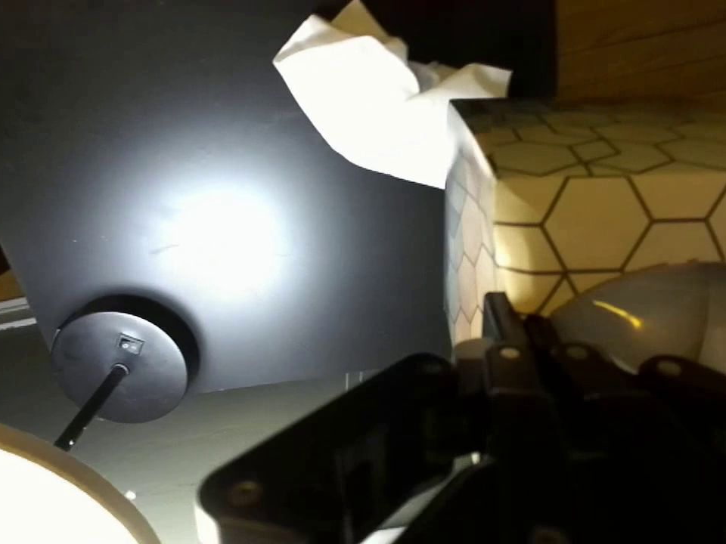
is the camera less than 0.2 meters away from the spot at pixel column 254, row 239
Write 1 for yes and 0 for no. 0
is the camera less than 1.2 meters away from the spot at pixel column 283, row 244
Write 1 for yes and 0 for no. 1
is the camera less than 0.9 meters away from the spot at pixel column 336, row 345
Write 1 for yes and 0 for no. 1
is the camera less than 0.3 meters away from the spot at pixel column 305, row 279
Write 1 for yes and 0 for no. 0
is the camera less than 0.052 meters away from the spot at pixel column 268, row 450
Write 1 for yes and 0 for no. 0
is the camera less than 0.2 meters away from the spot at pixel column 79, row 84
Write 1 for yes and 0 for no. 0
